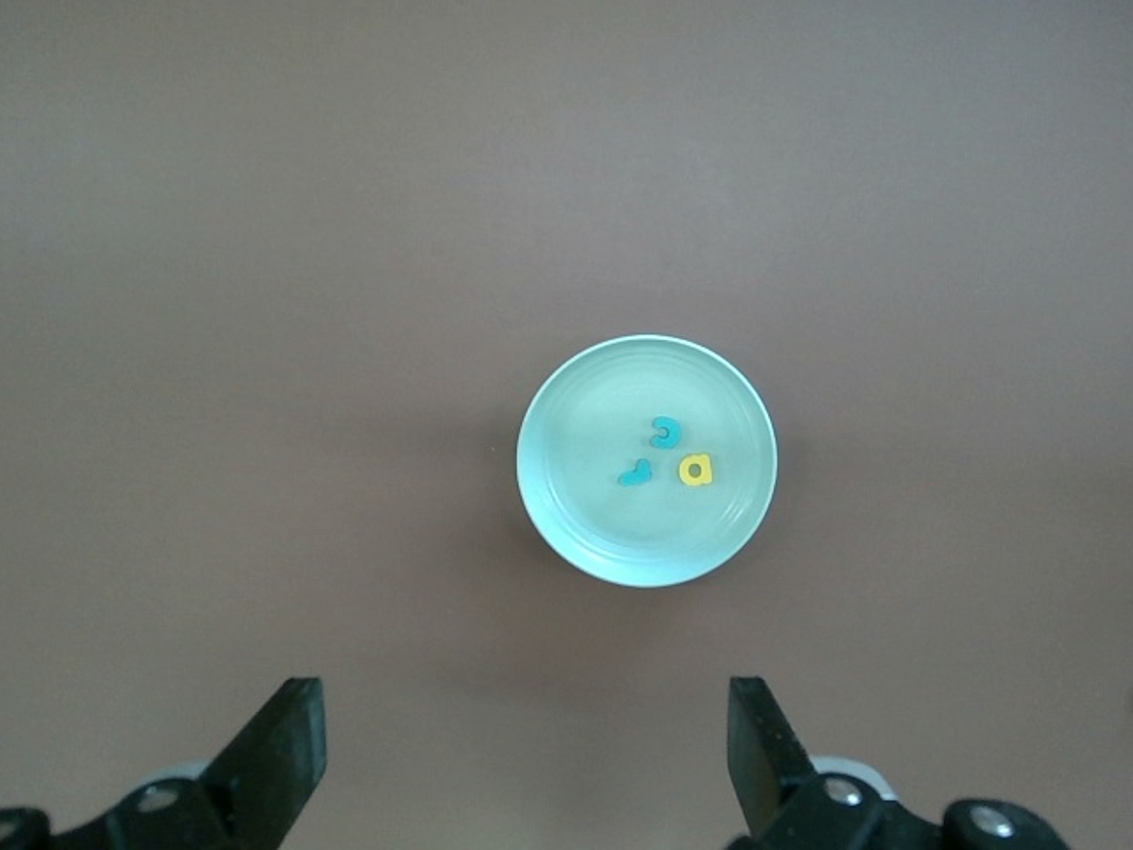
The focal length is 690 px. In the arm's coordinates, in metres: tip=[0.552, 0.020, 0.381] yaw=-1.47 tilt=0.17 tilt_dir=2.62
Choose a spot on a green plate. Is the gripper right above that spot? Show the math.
Green plate: pixel (567, 530)
Where the gripper would land: (607, 401)
Gap right in the picture ≈ -0.032 m
Gap up in the picture ≈ -0.102 m
Picture right, in the arm's axes = (cos(yaw), sin(yaw)) = (cos(-1.47), sin(-1.47)) = (0.101, -0.995)
Picture up, in the arm's axes = (-sin(yaw), cos(yaw)) = (0.995, 0.101)
Move = gap right * picture right + gap up * picture up = -0.032 * (0.101, -0.995) + (-0.102) * (0.995, 0.101) = (-0.105, 0.022) m
New position = tip + move = (0.552, 0.020) + (-0.105, 0.022) = (0.447, 0.042) m
Distance to move = sqrt((-0.105)^2 + 0.022^2) = 0.107 m
Lined up (within 0.02 m)? 0.107 >= 0.02, so no
